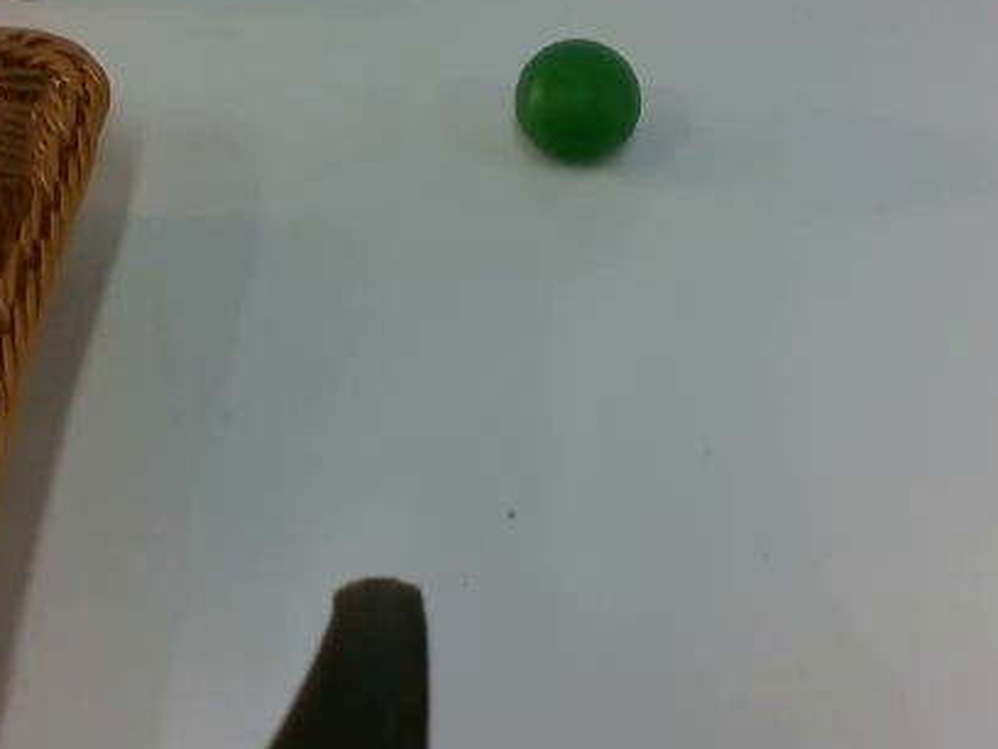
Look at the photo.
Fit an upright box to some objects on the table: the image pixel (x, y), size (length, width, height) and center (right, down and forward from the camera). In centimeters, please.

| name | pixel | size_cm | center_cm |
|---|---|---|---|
| green ball | [578, 101] | [4.2, 2.8, 4.0] | [2.8, -9.0, 52.7] |

